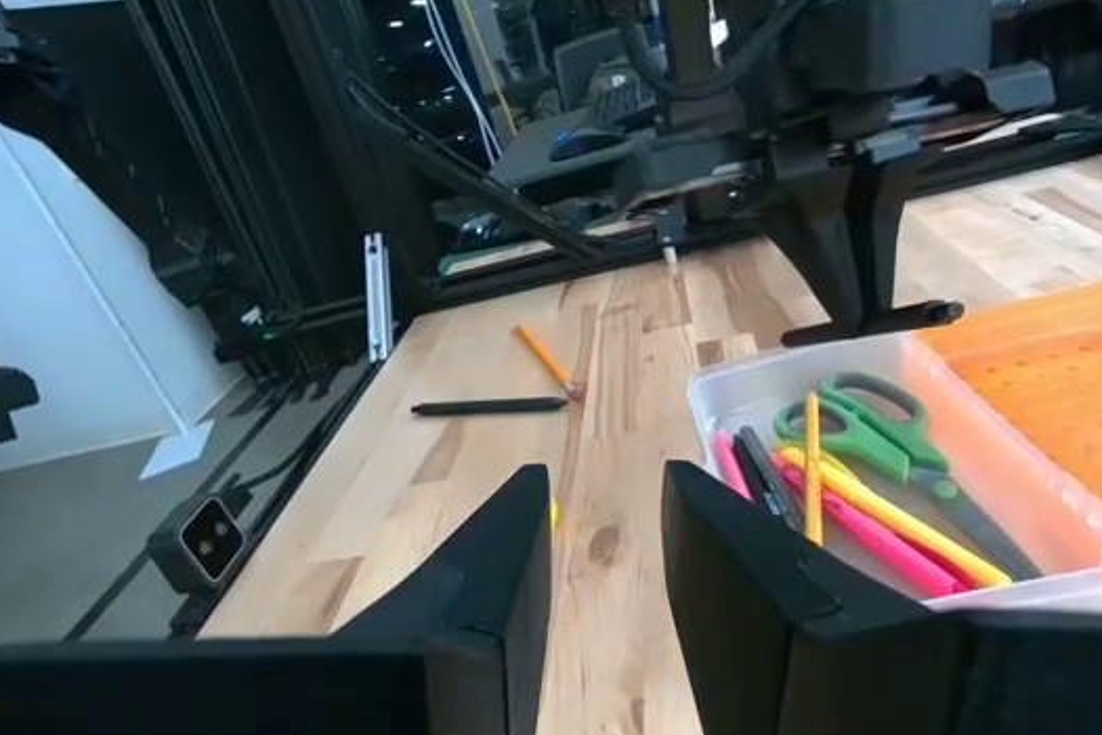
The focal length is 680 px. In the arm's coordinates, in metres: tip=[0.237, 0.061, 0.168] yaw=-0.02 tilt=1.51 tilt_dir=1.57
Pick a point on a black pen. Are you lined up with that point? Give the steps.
Black pen: pixel (494, 404)
Spot straight below the gripper: below the picture
Gap right in the picture ≈ -0.101 m
Gap up in the picture ≈ 0.394 m
Picture right, in the arm's axes = (cos(yaw), sin(yaw)) = (cos(-0.02), sin(-0.02)) = (1.000, -0.020)
Picture up, in the arm's axes = (-sin(yaw), cos(yaw)) = (0.020, 1.000)
Move = gap right * picture right + gap up * picture up = -0.101 * (1.000, -0.020) + 0.394 * (0.020, 1.000) = (-0.093, 0.396) m
Target = tip + move = (0.237, 0.061) + (-0.093, 0.396) = (0.144, 0.457) m
Distance to move = sqrt((-0.093)^2 + 0.396^2) = 0.407 m
Lined up (within 0.02 m)? 0.407 >= 0.02, so no
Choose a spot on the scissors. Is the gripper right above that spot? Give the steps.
Scissors: pixel (886, 442)
Spot straight below the gripper: below the picture
Gap right in the picture ≈ 0.128 m
Gap up in the picture ≈ 0.218 m
Picture right, in the arm's axes = (cos(yaw), sin(yaw)) = (cos(-0.02), sin(-0.02)) = (1.000, -0.020)
Picture up, in the arm's axes = (-sin(yaw), cos(yaw)) = (0.020, 1.000)
Move = gap right * picture right + gap up * picture up = 0.128 * (1.000, -0.020) + 0.218 * (0.020, 1.000) = (0.132, 0.215) m
Target = tip + move = (0.237, 0.061) + (0.132, 0.215) = (0.369, 0.276) m
Distance to move = sqrt(0.132^2 + 0.215^2) = 0.252 m
Lined up (within 0.02 m)? 0.252 >= 0.02, so no
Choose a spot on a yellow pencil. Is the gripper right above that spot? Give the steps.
Yellow pencil: pixel (811, 400)
Spot straight below the gripper: below the picture
Gap right in the picture ≈ 0.106 m
Gap up in the picture ≈ 0.265 m
Picture right, in the arm's axes = (cos(yaw), sin(yaw)) = (cos(-0.02), sin(-0.02)) = (1.000, -0.020)
Picture up, in the arm's axes = (-sin(yaw), cos(yaw)) = (0.020, 1.000)
Move = gap right * picture right + gap up * picture up = 0.106 * (1.000, -0.020) + 0.265 * (0.020, 1.000) = (0.111, 0.263) m
Target = tip + move = (0.237, 0.061) + (0.111, 0.263) = (0.348, 0.324) m
Distance to move = sqrt(0.111^2 + 0.263^2) = 0.285 m
Lined up (within 0.02 m)? 0.285 >= 0.02, so no
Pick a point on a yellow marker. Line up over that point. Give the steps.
Yellow marker: pixel (905, 526)
Spot straight below the gripper: below the picture
Gap right in the picture ≈ 0.108 m
Gap up in the picture ≈ 0.157 m
Picture right, in the arm's axes = (cos(yaw), sin(yaw)) = (cos(-0.02), sin(-0.02)) = (1.000, -0.020)
Picture up, in the arm's axes = (-sin(yaw), cos(yaw)) = (0.020, 1.000)
Move = gap right * picture right + gap up * picture up = 0.108 * (1.000, -0.020) + 0.157 * (0.020, 1.000) = (0.111, 0.155) m
Target = tip + move = (0.237, 0.061) + (0.111, 0.155) = (0.348, 0.216) m
Distance to move = sqrt(0.111^2 + 0.155^2) = 0.191 m
Lined up already (within 0.02 m)? 0.191 >= 0.02, so no
